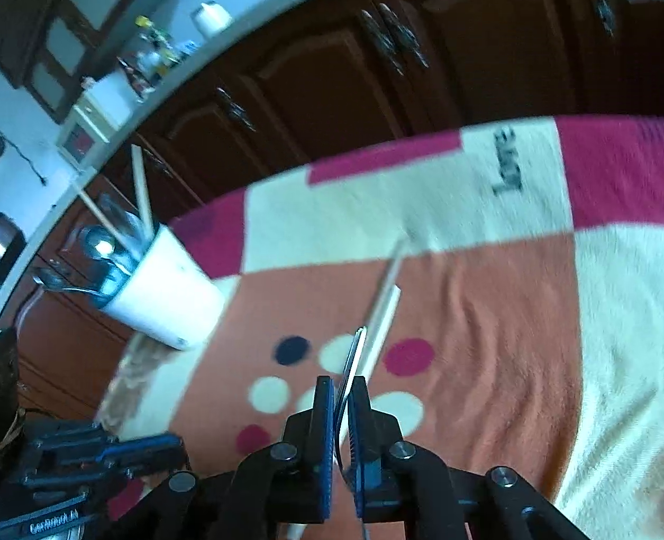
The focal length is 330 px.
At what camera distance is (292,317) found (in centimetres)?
29.0

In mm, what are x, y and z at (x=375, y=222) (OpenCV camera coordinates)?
(40, -43, 293)

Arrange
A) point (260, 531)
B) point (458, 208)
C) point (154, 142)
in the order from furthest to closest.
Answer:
1. point (154, 142)
2. point (458, 208)
3. point (260, 531)

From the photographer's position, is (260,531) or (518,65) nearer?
(260,531)

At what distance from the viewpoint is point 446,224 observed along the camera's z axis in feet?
0.834

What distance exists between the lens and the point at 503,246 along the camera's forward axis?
0.221 meters

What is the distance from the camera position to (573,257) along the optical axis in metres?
0.184

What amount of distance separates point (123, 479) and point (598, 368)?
28.3 cm

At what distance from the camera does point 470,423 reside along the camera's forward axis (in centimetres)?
16.1

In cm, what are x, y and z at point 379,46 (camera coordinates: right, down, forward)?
(9.0, -43.7, 52.1)

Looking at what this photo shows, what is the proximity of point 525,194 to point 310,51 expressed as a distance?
0.561 metres

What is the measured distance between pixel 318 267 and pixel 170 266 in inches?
5.87

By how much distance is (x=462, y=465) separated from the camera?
0.147 meters

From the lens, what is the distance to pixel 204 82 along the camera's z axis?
675 mm

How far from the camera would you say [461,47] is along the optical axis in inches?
18.51

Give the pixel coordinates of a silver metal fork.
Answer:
(351,368)

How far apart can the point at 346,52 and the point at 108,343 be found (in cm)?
128.1

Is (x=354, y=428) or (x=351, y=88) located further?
(x=351, y=88)
